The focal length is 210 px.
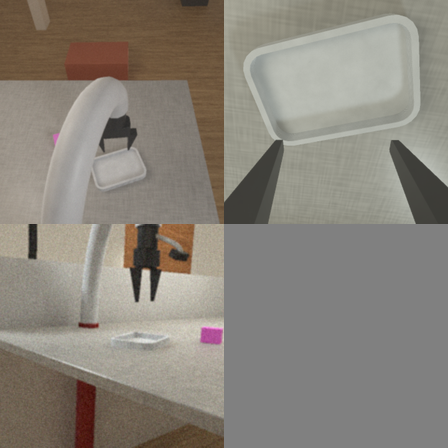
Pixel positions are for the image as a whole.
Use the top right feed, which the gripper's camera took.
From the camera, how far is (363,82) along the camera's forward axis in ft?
0.936

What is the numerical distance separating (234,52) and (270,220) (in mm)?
335

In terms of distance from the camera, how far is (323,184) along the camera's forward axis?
378 mm

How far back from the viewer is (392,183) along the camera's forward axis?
37.9 cm

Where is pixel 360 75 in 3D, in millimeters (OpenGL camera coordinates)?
(32, 48, -280)

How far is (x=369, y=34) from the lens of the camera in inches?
10.11

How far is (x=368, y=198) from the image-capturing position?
1.300ft

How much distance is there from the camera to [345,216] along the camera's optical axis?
420 mm

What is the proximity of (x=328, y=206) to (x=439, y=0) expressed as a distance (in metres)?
0.367

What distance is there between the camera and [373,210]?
0.412m

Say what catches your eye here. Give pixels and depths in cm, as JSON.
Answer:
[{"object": "tray", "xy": [338, 80], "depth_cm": 28.3}]

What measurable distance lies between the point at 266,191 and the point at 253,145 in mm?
239

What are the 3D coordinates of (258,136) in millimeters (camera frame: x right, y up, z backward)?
(-121, -38, -325)

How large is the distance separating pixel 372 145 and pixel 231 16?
0.862 feet

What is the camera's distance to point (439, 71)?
28.5 centimetres
